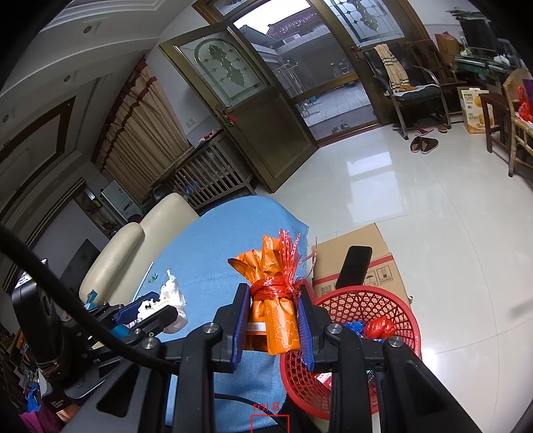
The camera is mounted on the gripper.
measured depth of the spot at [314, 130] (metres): 2.6
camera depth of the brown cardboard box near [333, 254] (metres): 0.6
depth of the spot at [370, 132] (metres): 2.0
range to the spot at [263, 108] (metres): 1.9
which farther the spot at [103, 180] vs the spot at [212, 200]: spot at [103, 180]
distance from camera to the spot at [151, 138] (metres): 2.8
